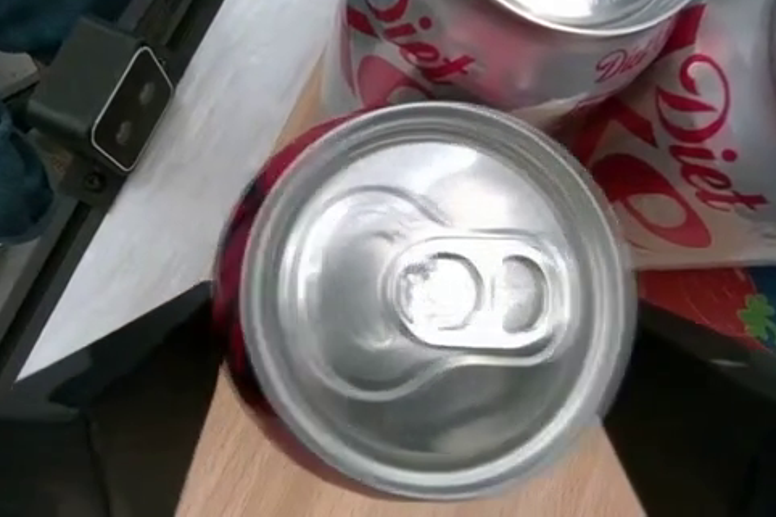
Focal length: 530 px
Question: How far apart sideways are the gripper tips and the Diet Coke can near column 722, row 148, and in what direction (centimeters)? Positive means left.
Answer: -5.8

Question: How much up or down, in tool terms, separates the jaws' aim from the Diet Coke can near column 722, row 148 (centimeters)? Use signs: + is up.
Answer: 3.6

